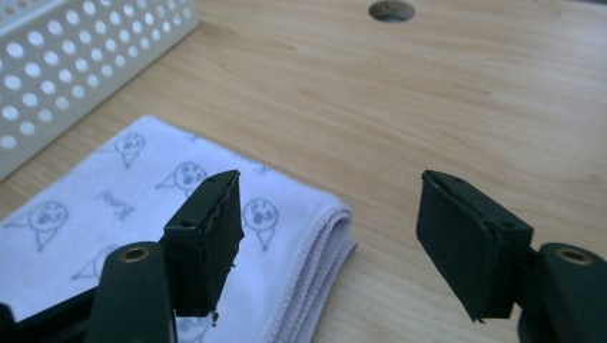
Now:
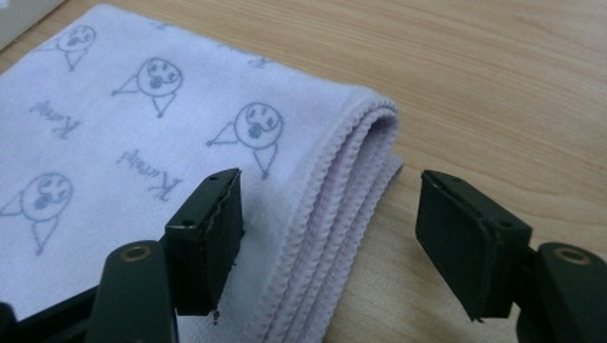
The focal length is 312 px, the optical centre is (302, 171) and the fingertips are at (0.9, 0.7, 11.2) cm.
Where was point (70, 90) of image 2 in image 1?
[126, 183]
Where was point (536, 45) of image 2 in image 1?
[453, 152]
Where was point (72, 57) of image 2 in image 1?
[127, 158]
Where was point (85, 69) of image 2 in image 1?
[136, 167]
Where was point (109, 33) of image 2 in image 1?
[154, 141]
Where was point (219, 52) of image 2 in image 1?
[234, 160]
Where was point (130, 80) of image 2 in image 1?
[169, 177]
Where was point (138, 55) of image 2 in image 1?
[175, 159]
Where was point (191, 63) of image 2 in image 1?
[214, 167]
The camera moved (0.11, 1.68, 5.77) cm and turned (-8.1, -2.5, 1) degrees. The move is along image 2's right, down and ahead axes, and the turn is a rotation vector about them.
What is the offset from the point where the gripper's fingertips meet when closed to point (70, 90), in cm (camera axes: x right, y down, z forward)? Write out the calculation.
Match in image 1: (126, 183)
Lens distortion: small
Corrected for the turn = (126, 183) rotated by (8.1, 2.5, -1) degrees = (143, 142)
Parallax in x = 143 - 70 = 73 px
Pixels from centre = 143 - 302 = -159 px
Depth = (focal length * move right - pixels from centre * move ahead) / parallax = (312 * 0.11 - (-159) * 5.77) / 73 = (34.32 - (-917.43)) / 73 = 951.75 / 73 = 13.0 cm
Right of the camera = (x - centre x) * depth / focal length = (70 - 302) * 13.0 / 312 = -9.7 cm
Down from the camera = (y - centre y) * depth / focal length = (90 - 171) * 13.0 / 312 = -3.4 cm
Offset = (right, down, depth) - fingertips = (-9.7, -3.4, 13.0) - (0.9, 0.7, 11.2) = (-10.6, -4.1, 1.8) cm
Would closing now pinch that exact spot? no
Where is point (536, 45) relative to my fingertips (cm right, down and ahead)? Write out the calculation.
Match in image 1: (453, 152)
Lens distortion: small
Corrected for the turn = (453, 152) rotated by (8.1, 2.5, -1) degrees = (473, 103)
Parallax in x = 473 - 536 = -63 px
Pixels from centre = 473 - 302 = 171 px
Depth = (focal length * move right - pixels from centre * move ahead) / parallax = (312 * 0.11 - 171 * 5.77) / (-63) = (34.32 - 986.67) / (-63) = -952.35 / (-63) = 15.1 cm
Right of the camera = (x - centre x) * depth / focal length = (536 - 302) * 15.1 / 312 = 11.3 cm
Down from the camera = (y - centre y) * depth / focal length = (45 - 171) * 15.1 / 312 = -6.1 cm
Offset = (right, down, depth) - fingertips = (11.3, -6.1, 15.1) - (0.9, 0.7, 11.2) = (10.4, -6.8, 3.9) cm
Would closing now pinch that exact spot? no
